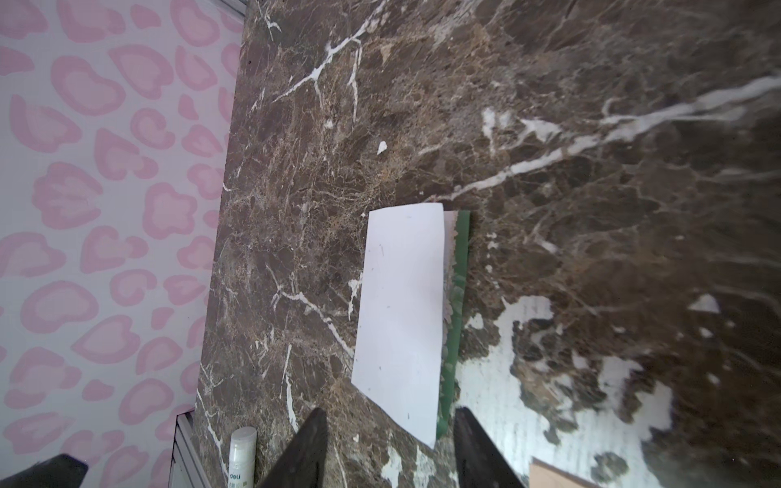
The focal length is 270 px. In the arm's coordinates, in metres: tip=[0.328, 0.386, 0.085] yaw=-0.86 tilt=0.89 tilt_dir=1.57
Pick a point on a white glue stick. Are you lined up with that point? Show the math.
White glue stick: pixel (245, 436)
Where the gripper would land, going straight down: (480, 350)
Error right in the picture ≈ -0.256 m
Error up in the picture ≈ -0.130 m
Picture right, in the arm's axes = (cos(yaw), sin(yaw)) = (cos(-0.86), sin(-0.86)) = (0.652, -0.758)
Picture up, in the arm's axes = (-sin(yaw), cos(yaw)) = (0.758, 0.652)
Move = error right × picture right + error up × picture up = -0.256 × (0.652, -0.758) + (-0.130) × (0.758, 0.652) = (-0.265, 0.109) m
Target = tip + move = (0.328, 0.386) + (-0.265, 0.109) = (0.063, 0.495) m
Distance to move = √((-0.265)² + 0.109²) = 0.287 m
Lined up (within 0.02 m)? 0.287 ≥ 0.02, so no
